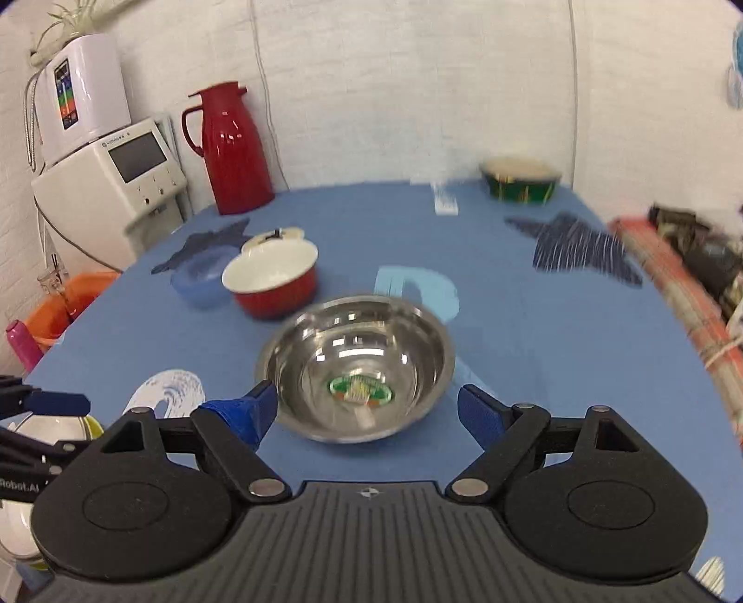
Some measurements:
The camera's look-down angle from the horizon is 36°.
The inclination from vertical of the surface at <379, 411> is 87°.
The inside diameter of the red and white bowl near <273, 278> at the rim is 98 millimeters.
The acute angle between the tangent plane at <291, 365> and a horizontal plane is 50°.
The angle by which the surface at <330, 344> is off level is 35°.
